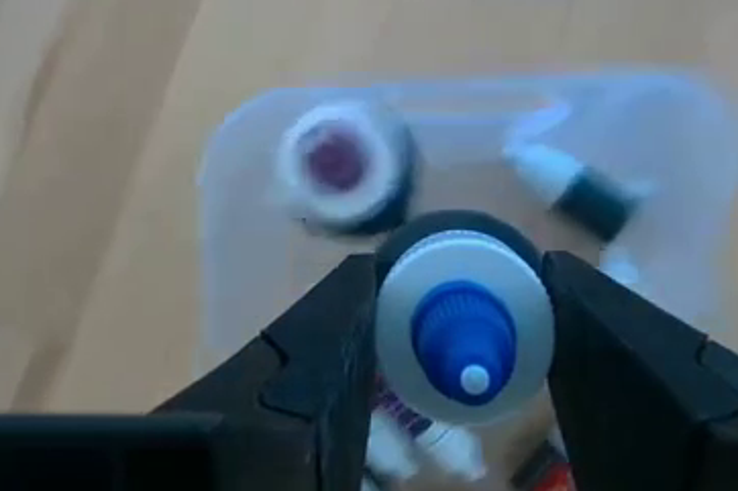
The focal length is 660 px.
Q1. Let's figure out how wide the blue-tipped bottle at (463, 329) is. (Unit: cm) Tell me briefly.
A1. The real width of the blue-tipped bottle at (463, 329) is roughly 1.4 centimetres.

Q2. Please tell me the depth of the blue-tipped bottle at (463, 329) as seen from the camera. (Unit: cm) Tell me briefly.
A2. The blue-tipped bottle at (463, 329) sits 8.5 centimetres from the camera.

